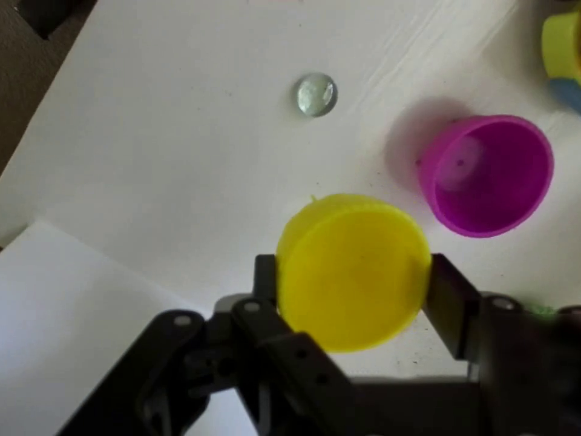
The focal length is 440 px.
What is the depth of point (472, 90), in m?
0.231
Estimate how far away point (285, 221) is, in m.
0.252
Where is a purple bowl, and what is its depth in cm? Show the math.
Location: (504, 169)
Opposite edges: (461, 119), (515, 227)
Size in the image = √((515 - 461)² + (227 - 119)²) = 121 px
Real size ≈ 6.1 cm
Distance from the camera = focal length × real size / size in the image = 440 × 6.1 / 121 = 22.2 cm
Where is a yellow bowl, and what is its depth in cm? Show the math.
Location: (354, 284)
Opposite edges: (353, 194), (353, 351)
Size in the image = 351 - 194 = 157 px
Real size ≈ 6.0 cm
Distance from the camera = focal length × real size / size in the image = 440 × 6.0 / 157 = 16.8 cm
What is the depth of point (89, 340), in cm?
19.3
